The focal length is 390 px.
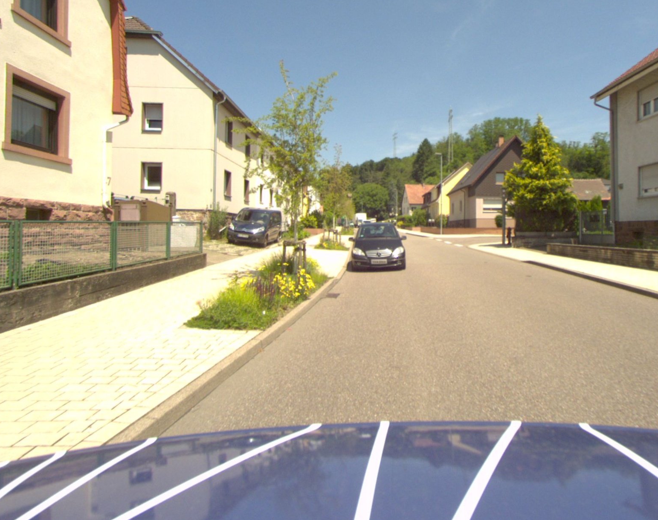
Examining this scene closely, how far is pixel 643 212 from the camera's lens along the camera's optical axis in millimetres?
13536

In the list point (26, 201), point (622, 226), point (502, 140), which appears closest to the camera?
point (26, 201)

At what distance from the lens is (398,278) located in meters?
11.6

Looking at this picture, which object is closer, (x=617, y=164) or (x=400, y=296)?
(x=400, y=296)

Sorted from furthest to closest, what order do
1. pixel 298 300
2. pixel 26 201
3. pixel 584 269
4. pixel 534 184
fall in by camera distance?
pixel 534 184
pixel 584 269
pixel 26 201
pixel 298 300

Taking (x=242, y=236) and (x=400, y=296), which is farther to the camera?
(x=242, y=236)

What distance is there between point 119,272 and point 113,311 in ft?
4.18

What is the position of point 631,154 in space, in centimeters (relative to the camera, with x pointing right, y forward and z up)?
(1243, 1392, 426)

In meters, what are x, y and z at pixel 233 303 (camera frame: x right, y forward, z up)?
(-1.37, 6.29, -0.64)

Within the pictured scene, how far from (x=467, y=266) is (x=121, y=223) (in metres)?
10.8

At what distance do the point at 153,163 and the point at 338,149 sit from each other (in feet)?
29.9

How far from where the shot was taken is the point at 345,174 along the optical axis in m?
20.9

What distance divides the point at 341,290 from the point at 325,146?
360cm

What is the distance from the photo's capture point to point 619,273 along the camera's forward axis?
9.91m

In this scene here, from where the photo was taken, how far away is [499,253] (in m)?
17.6

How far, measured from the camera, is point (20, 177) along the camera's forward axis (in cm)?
904

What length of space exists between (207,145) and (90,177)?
27.8ft

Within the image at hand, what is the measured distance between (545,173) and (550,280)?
10.5 meters

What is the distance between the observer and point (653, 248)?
35.0 ft

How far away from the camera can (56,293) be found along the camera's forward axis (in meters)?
6.40

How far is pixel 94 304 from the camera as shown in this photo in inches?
282

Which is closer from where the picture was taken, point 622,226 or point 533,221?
point 622,226

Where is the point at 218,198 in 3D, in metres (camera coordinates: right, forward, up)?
(-5.27, 20.32, 3.12)
